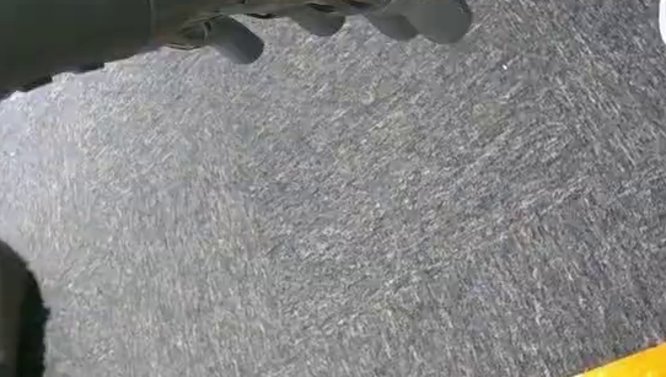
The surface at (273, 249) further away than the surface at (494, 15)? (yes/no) yes
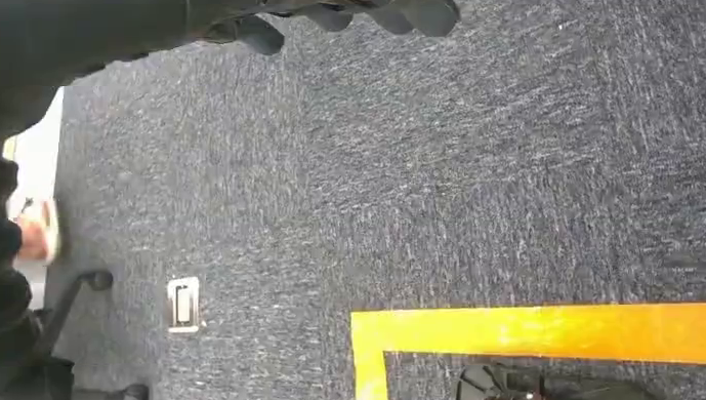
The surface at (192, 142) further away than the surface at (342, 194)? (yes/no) yes
